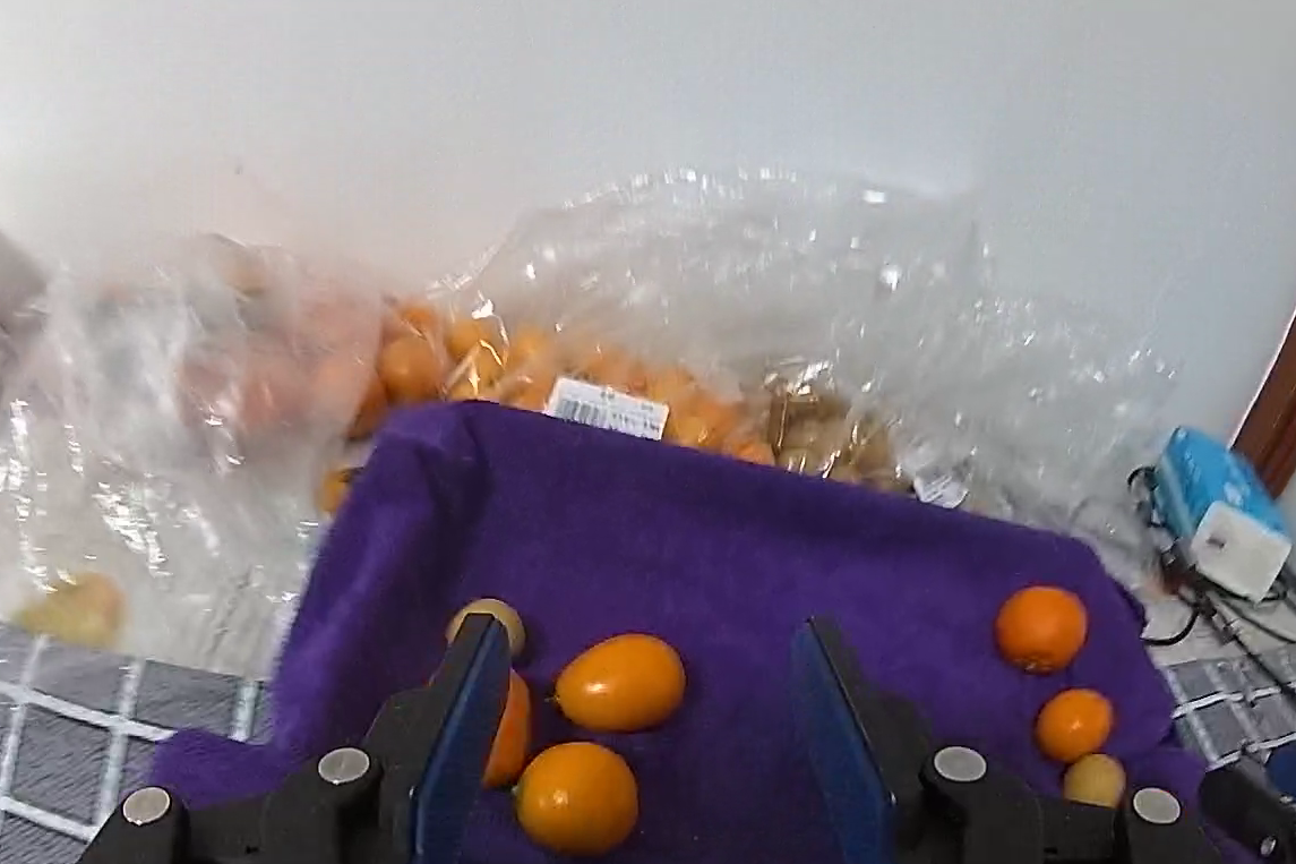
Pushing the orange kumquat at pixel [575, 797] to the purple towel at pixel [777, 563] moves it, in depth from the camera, farther
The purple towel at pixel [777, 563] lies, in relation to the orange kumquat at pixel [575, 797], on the right side of it in the image.
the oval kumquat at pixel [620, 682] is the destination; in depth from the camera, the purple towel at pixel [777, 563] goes closer
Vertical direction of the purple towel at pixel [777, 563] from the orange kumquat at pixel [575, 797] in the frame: up
